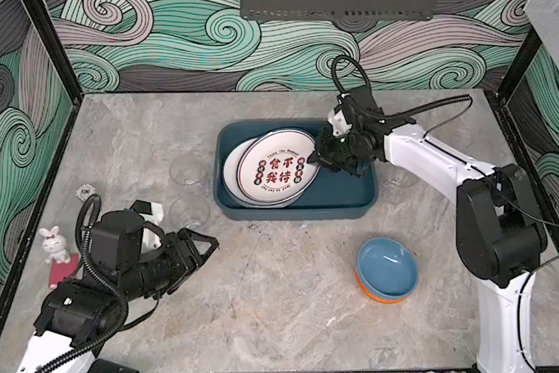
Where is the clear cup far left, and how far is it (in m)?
(186, 171), 1.062 m
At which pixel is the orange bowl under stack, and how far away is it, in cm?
(393, 301), 84.4 cm
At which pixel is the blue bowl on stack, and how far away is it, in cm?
(386, 267), 86.4 cm
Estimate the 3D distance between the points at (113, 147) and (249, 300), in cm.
51.7
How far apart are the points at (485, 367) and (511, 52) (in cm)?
83.1
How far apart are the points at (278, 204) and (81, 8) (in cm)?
67.0
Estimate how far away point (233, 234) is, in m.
0.972
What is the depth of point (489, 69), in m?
1.250
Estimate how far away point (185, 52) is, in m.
1.197
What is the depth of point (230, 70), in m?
1.222
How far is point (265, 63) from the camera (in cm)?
121.7
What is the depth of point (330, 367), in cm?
79.7
